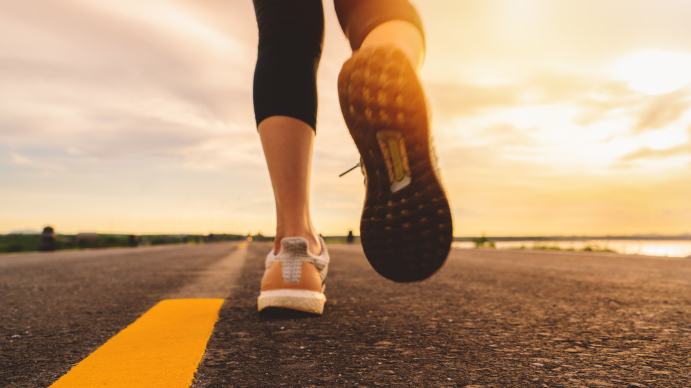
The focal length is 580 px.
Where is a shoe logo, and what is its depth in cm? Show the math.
Pixel: (394, 158)
Edge pixels: (387, 130), (402, 188)
Apparent size = √((402 − 387)² + (188 − 130)²) = 60 px
Physical size ≈ 6.2 cm
Distance = focal length × physical size / apparent size = 580 × 6.2 / 60 = 59.9 cm
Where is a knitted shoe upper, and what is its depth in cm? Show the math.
Pixel: (297, 257)
Edge pixels: (266, 257), (328, 259)
Apparent size = √((328 − 266)² + (259 − 257)²) = 62 px
Physical size ≈ 8.3 cm
Distance = focal length × physical size / apparent size = 580 × 8.3 / 62 = 77.6 cm
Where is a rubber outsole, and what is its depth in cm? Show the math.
Pixel: (396, 165)
Edge pixels: (373, 49), (417, 279)
Apparent size = √((417 − 373)² + (279 − 49)²) = 234 px
Physical size ≈ 24.2 cm
Distance = focal length × physical size / apparent size = 580 × 24.2 / 234 = 60.0 cm
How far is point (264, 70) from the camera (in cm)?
80.4
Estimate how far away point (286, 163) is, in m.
0.761
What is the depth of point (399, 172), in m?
0.607
